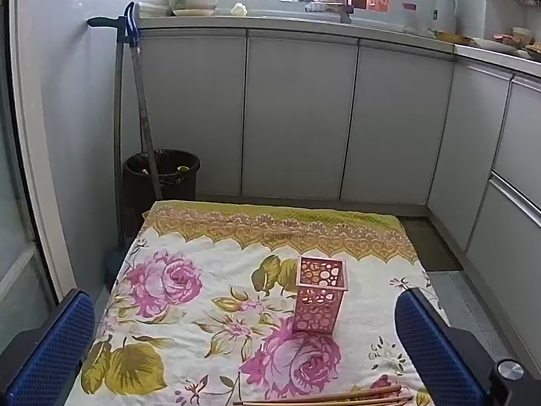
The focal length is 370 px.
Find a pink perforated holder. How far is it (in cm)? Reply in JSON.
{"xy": [320, 293], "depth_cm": 52.9}
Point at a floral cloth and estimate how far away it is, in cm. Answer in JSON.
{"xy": [175, 338], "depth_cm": 54.0}
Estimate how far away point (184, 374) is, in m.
0.477
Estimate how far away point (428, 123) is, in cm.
134.5
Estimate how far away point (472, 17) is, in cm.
142.8
